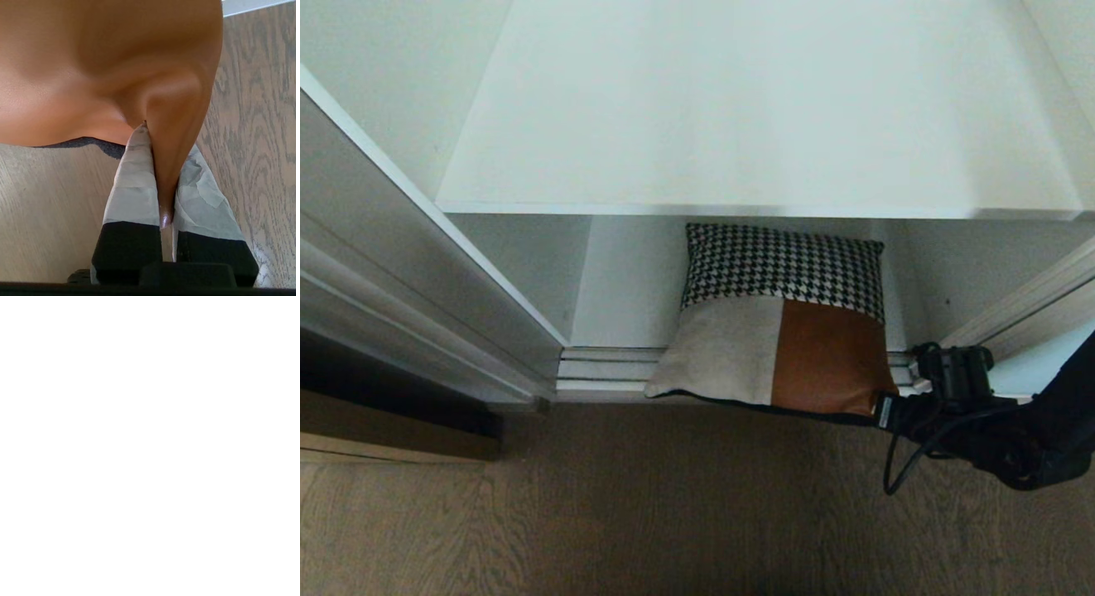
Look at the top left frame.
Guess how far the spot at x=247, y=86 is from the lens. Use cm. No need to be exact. 31 centimetres
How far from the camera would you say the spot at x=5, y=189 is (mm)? 448 millimetres
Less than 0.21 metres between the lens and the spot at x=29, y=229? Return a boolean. false
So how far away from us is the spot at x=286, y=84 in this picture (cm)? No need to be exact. 30 centimetres
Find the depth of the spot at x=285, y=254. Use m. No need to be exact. 0.39 metres
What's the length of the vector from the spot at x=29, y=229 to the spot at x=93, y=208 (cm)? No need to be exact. 15 centimetres
